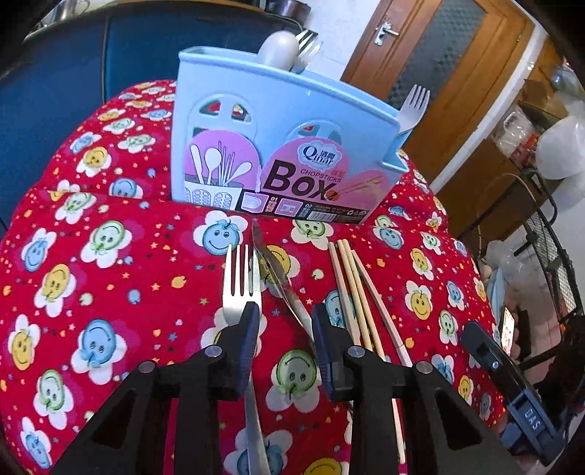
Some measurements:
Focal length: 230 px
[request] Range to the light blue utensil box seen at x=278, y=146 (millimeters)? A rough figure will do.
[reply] around 130 millimetres
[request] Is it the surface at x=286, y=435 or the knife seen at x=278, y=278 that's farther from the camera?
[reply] the knife seen at x=278, y=278
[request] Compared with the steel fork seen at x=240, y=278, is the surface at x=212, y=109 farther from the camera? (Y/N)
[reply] N
